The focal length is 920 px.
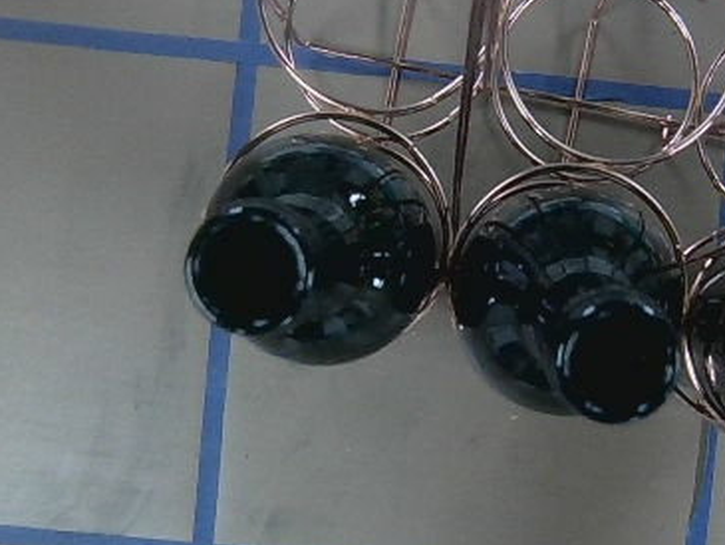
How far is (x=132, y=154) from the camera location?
0.455 metres

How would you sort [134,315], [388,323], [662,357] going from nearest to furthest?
[662,357] < [388,323] < [134,315]

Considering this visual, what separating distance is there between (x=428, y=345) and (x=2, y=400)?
0.203 m

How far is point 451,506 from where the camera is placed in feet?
1.429

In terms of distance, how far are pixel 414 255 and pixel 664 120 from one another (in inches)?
8.15

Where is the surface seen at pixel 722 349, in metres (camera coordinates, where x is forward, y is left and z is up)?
(0.298, -0.121, -0.026)

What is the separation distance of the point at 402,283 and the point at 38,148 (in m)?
0.254

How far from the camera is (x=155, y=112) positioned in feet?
1.491

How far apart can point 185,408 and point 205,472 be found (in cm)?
3.2

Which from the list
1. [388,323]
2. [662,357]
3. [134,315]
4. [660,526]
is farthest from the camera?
[134,315]

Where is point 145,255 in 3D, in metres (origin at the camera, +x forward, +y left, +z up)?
(0.453, 0.101, 0.007)

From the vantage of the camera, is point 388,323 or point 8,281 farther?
point 8,281

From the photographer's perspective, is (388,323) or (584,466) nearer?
(388,323)

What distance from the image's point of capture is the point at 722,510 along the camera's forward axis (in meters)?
0.422

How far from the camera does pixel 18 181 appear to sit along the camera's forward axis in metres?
0.460

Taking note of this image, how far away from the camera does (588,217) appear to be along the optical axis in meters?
0.270

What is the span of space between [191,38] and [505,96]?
5.89 inches

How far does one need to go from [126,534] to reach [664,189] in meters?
0.306

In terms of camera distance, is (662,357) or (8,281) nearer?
(662,357)

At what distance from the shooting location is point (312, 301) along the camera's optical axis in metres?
0.193

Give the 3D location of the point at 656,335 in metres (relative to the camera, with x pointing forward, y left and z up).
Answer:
(0.182, -0.060, -0.013)

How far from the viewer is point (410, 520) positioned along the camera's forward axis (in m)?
0.437

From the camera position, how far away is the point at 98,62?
1.501ft
